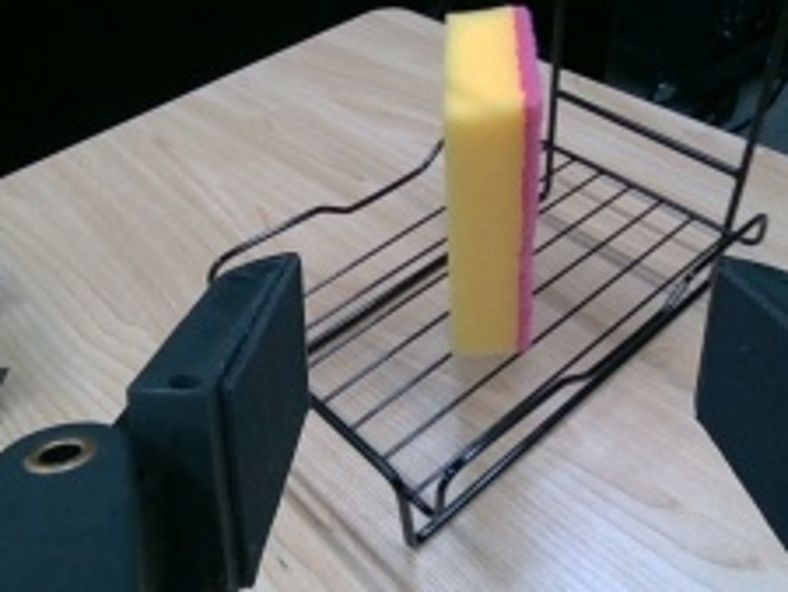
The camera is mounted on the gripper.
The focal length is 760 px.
Ignore everything else; how wide is the sponge? Roughly is fine. Tell me briefly.
Looks like 3 centimeters.
Length of the sponge? Roughly is fine. Tell me briefly.
Roughly 12 centimeters.
